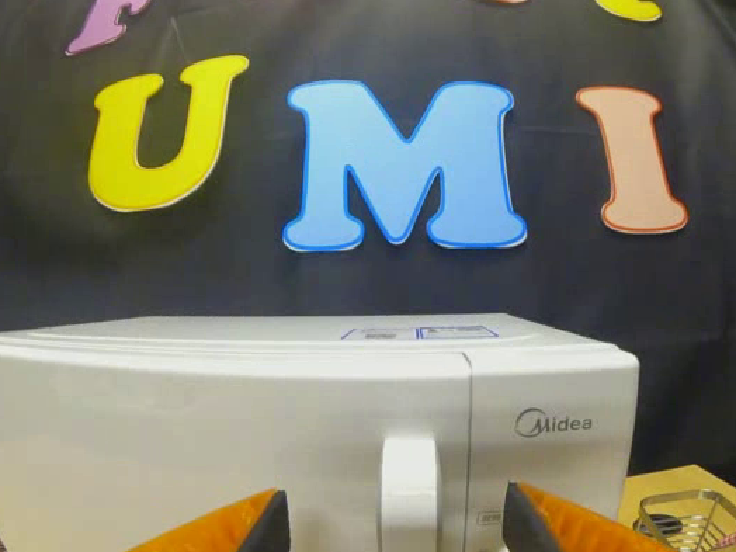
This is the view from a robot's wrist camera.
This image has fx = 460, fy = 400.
the shut white microwave near (217, 451) depth from viewpoint: 16.8 cm.
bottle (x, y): No bottle in view.
the surface at (247, 97) depth value: 67.5 cm.
the surface at (606, 18) depth from viewpoint: 66.9 cm.
